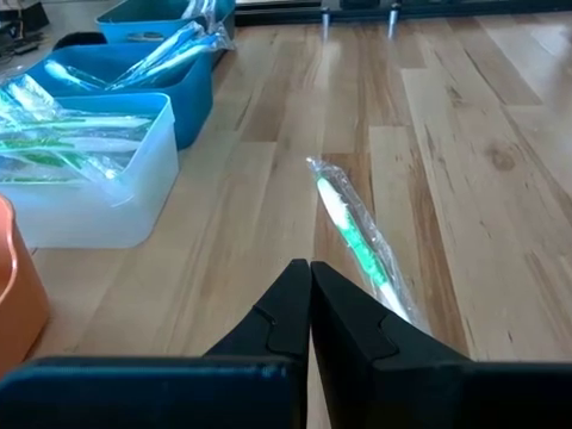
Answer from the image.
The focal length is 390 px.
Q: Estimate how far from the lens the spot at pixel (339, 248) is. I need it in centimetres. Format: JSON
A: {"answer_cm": 27.7}
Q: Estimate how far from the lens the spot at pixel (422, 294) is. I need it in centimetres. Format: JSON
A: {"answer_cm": 24.3}
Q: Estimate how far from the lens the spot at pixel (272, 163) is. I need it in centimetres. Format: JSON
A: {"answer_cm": 36.2}
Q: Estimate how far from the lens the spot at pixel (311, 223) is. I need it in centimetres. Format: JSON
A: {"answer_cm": 29.8}
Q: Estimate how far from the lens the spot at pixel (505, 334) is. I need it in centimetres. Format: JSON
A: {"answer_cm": 21.9}
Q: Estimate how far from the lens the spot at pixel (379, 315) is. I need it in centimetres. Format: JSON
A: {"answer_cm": 7.3}
